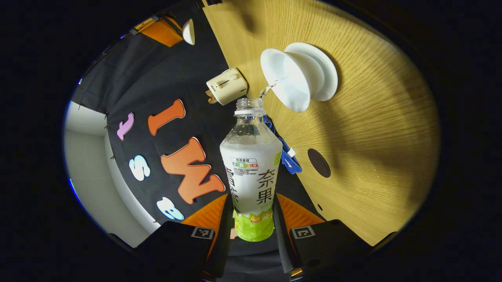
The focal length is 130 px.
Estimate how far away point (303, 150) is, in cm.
34.1
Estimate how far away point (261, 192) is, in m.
0.100
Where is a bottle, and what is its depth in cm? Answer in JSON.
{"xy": [250, 146], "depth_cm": 8.9}
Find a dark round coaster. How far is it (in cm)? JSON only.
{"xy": [316, 158], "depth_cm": 28.5}
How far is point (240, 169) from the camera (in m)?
0.094
